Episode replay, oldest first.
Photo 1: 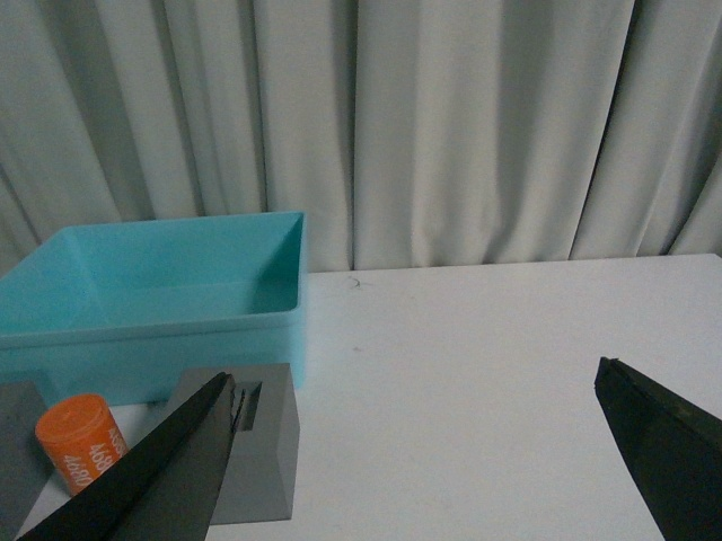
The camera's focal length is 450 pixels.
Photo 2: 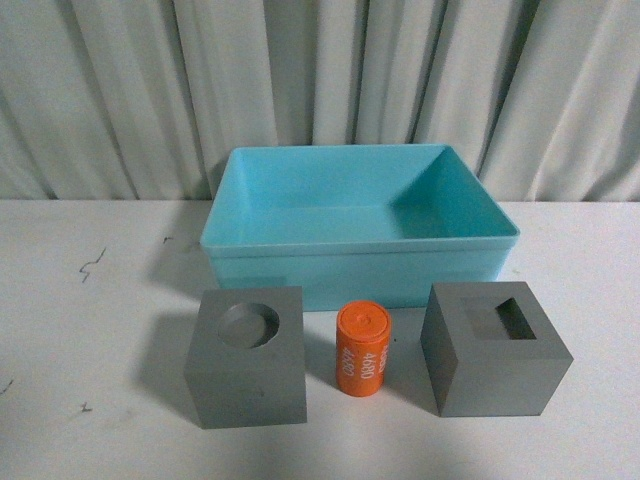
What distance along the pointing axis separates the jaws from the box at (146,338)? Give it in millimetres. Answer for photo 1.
About 235 millimeters.

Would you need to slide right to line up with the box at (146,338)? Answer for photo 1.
no

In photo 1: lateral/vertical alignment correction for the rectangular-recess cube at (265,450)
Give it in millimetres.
Approximately 72 millimeters left and 180 millimeters down.

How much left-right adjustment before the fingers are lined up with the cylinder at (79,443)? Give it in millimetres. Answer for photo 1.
It comes to 209 millimeters left.

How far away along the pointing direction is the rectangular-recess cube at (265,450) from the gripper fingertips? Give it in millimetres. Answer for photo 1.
123 millimeters more.

